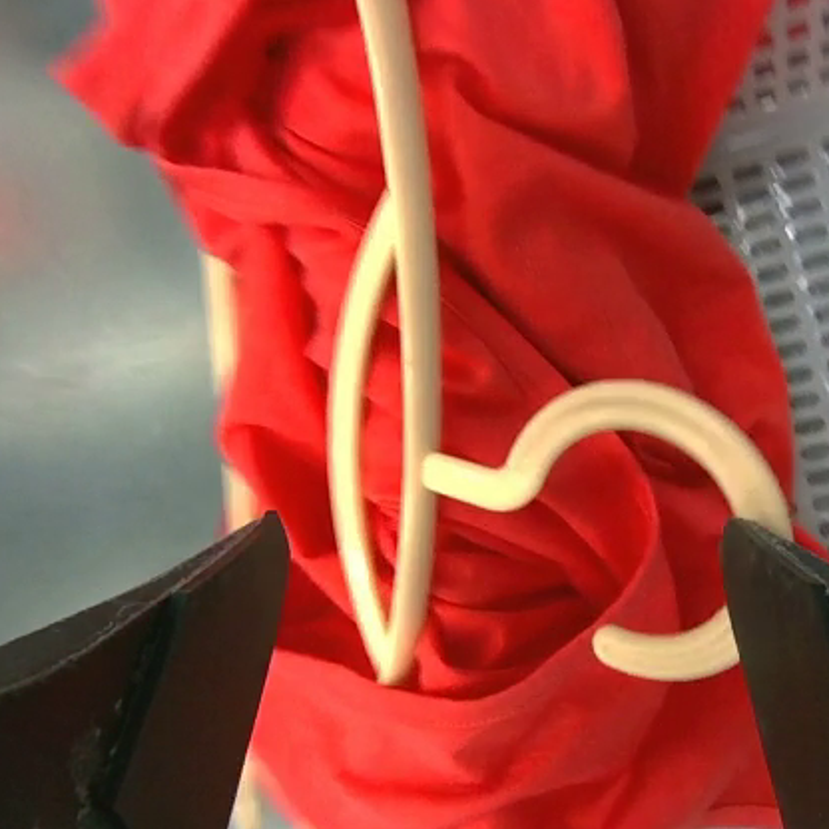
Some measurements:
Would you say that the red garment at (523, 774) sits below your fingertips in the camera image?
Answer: yes
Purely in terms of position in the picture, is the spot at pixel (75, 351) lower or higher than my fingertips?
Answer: higher
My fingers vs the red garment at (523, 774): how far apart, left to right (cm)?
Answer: right: 0.5 cm
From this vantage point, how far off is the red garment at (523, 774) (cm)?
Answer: around 21.3 cm
